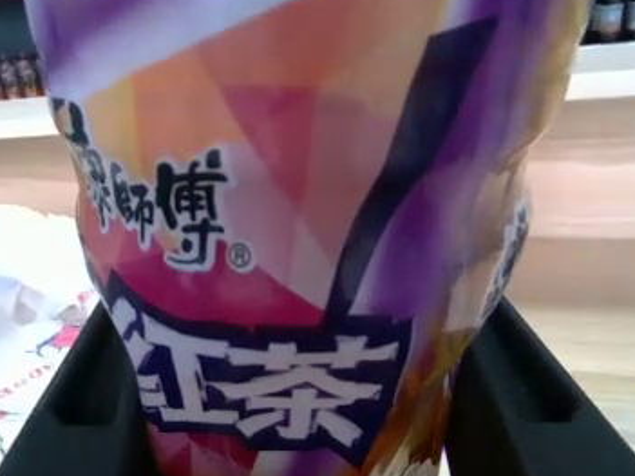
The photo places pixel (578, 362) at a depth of 426 millimetres.
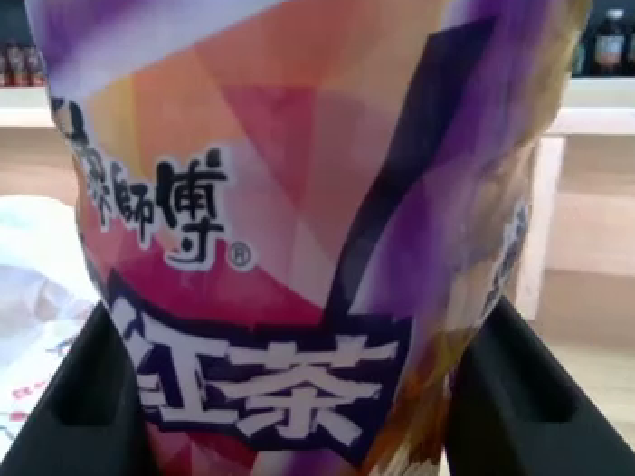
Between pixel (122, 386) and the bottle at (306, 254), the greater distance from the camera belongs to pixel (122, 386).
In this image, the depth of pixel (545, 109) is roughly 68 millimetres.
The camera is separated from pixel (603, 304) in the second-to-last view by 491 millimetres.
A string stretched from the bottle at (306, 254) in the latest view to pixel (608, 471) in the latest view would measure 46 millimetres.
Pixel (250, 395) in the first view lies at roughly 71 millimetres from the camera.
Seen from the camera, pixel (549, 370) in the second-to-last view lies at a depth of 90 millimetres.
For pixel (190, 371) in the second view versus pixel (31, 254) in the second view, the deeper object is pixel (31, 254) in the second view.
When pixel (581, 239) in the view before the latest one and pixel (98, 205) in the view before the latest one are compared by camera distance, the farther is pixel (581, 239) in the view before the latest one.
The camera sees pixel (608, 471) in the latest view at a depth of 73 millimetres.
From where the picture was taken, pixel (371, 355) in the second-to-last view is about 70 millimetres away.
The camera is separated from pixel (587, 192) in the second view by 571 millimetres.
